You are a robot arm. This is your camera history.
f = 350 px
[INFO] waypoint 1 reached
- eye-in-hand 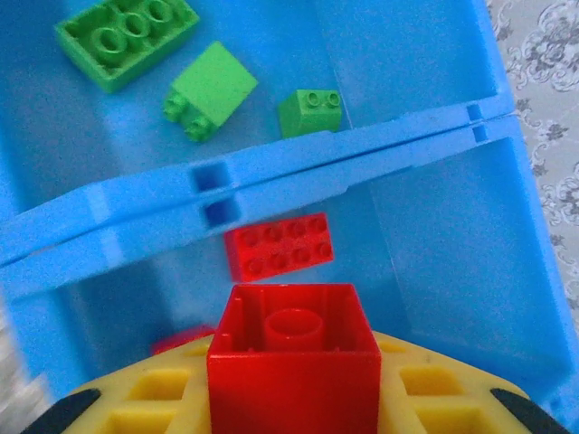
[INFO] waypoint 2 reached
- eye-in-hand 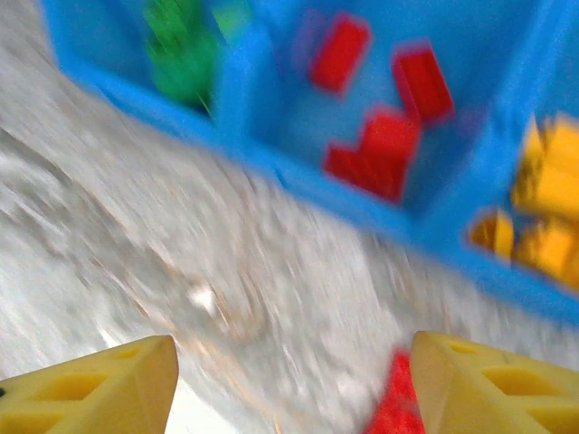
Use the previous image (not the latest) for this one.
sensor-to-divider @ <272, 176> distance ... 11.1 cm
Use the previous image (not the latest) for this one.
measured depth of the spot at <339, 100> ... 22.7 cm
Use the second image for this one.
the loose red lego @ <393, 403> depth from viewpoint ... 25.7 cm
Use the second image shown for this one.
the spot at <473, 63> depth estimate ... 31.8 cm
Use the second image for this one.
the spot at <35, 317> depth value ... 28.3 cm
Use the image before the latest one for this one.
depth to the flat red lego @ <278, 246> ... 21.1 cm
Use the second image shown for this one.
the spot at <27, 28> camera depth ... 34.6 cm
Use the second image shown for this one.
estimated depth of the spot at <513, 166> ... 18.5 cm
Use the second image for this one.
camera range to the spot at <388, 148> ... 27.1 cm
